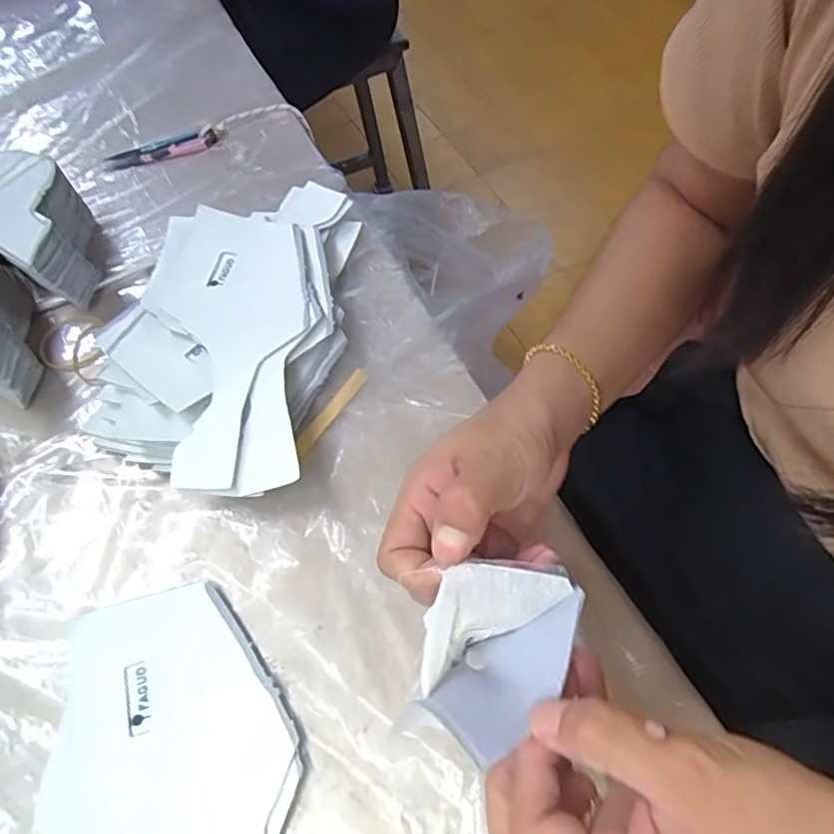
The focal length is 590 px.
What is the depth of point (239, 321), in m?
0.395
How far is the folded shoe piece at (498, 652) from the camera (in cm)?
22.9
